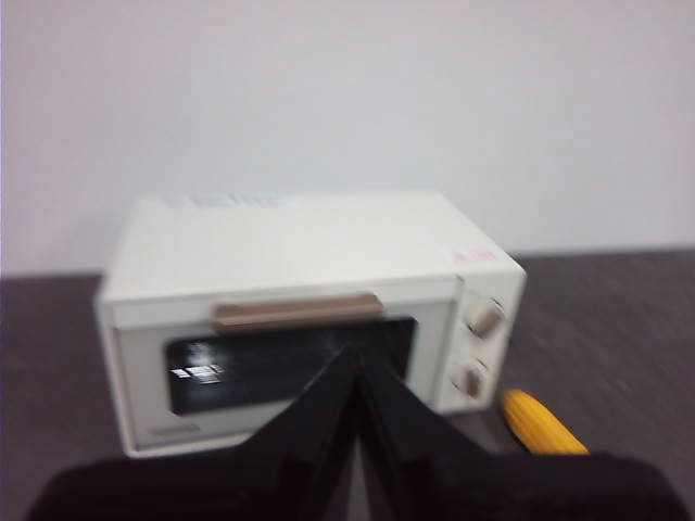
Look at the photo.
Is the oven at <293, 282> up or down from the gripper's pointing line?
down
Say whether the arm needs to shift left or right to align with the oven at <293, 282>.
left
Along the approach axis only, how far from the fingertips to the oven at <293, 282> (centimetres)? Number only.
26
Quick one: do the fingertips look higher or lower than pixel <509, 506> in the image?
higher
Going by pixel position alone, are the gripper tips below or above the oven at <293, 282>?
below
